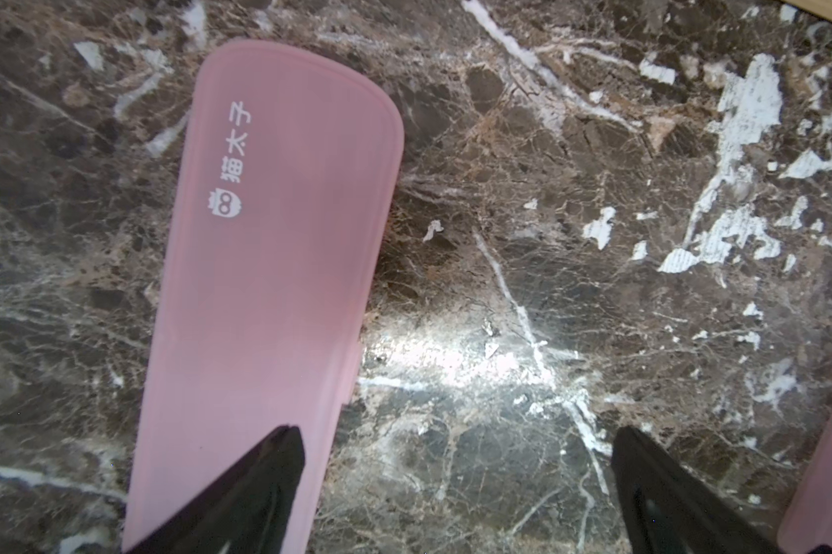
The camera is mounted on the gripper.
> Estimate the distance between the fingertips and the pink case at (x=294, y=145).
10.8 cm
